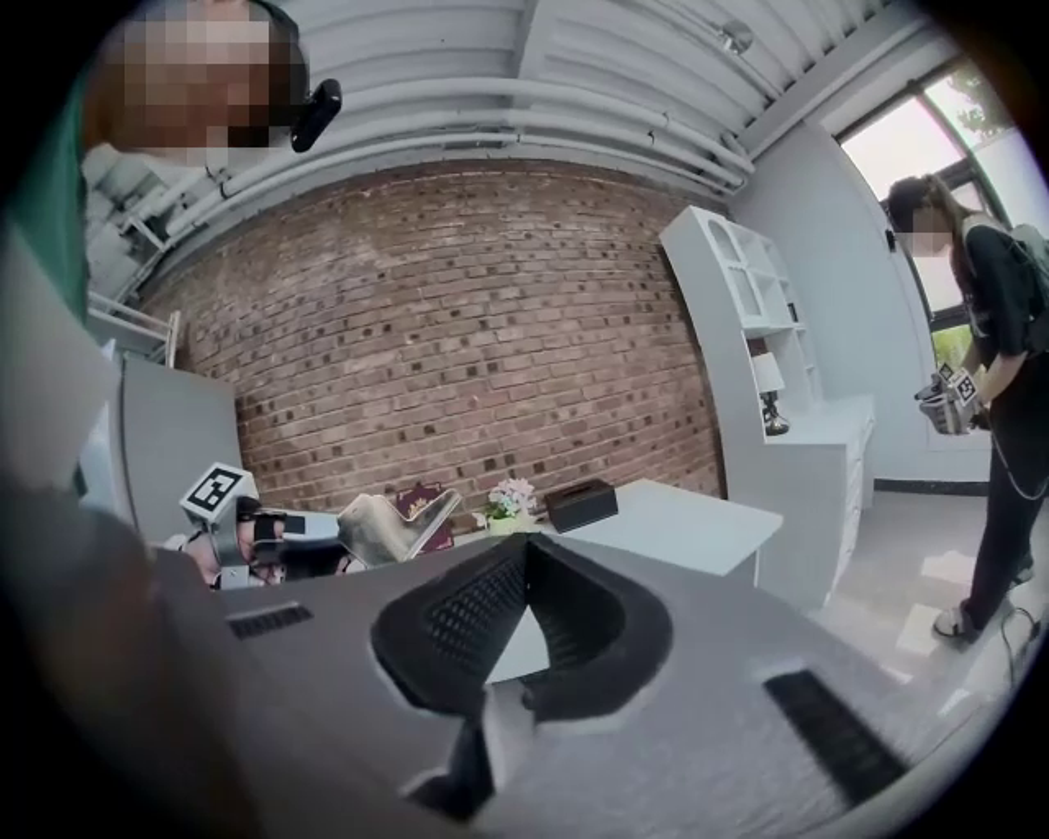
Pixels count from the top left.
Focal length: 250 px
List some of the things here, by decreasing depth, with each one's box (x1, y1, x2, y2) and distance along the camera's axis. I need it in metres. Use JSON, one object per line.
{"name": "dark red book", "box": [395, 483, 454, 554], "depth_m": 0.768}
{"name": "black tissue box", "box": [544, 478, 618, 533], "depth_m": 0.722}
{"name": "potted pink flower", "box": [484, 478, 536, 536], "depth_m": 0.696}

